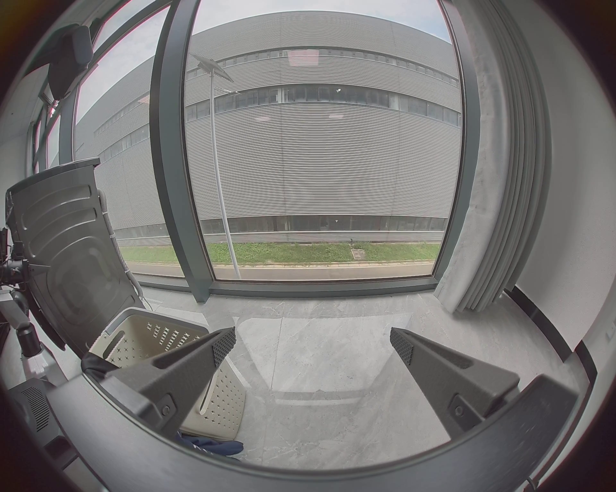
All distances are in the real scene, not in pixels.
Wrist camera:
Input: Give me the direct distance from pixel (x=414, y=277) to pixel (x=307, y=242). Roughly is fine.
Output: 28 inches
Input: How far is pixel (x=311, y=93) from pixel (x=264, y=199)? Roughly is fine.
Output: 21 inches
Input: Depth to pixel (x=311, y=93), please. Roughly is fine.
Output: 22 inches
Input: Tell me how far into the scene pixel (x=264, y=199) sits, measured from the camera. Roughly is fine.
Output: 30 inches
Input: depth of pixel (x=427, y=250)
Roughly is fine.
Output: 35 inches
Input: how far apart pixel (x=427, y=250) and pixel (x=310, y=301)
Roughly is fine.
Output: 30 inches
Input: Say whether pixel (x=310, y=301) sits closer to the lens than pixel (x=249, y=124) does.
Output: No
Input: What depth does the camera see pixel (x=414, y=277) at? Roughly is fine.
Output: 38 inches
